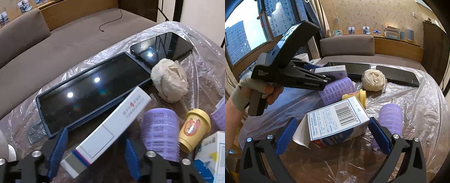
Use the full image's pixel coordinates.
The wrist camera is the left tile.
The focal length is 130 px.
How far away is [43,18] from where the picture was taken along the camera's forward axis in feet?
3.10

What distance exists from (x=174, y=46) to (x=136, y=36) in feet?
0.26

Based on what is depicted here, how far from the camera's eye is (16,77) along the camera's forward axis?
29.21 inches

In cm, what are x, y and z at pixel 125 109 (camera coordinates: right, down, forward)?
(1.0, 1.3, 9.1)

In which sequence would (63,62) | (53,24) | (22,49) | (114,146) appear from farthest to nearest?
(53,24) > (22,49) > (63,62) > (114,146)

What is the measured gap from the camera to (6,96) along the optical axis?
64.2 centimetres

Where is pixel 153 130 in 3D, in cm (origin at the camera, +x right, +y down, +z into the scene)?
(3.6, 3.2, 10.0)

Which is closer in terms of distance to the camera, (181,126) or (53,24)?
(181,126)

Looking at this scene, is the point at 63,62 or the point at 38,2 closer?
the point at 63,62

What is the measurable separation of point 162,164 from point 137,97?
0.177 ft

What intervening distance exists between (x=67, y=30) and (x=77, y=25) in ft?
0.38

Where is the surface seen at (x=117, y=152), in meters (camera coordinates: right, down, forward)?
(0.007, 0.065, 0.122)

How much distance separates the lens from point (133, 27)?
1045 mm

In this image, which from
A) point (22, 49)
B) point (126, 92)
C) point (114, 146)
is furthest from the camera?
point (22, 49)

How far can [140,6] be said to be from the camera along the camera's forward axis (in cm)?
134.7

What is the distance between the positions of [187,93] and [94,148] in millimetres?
154

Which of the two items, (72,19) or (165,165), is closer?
(165,165)

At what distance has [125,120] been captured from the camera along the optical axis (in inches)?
3.42

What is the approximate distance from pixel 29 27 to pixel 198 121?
1.30 m

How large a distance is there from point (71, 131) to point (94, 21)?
51.33 inches

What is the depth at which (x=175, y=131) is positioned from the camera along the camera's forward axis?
4.00 inches

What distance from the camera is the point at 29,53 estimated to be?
3.009 feet

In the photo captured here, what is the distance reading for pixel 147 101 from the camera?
99 millimetres
